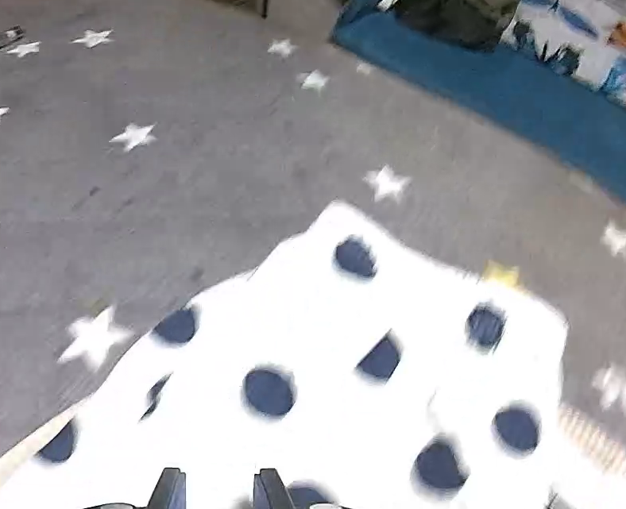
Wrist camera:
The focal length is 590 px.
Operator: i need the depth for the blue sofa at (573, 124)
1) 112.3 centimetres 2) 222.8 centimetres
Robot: 1
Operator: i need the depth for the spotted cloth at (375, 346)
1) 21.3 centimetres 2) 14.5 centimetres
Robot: 1
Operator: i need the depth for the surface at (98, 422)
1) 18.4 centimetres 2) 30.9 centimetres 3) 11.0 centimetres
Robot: 1
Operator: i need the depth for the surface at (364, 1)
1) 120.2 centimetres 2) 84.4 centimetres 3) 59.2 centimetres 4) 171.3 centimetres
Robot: 1
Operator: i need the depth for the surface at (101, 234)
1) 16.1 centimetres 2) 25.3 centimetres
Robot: 2
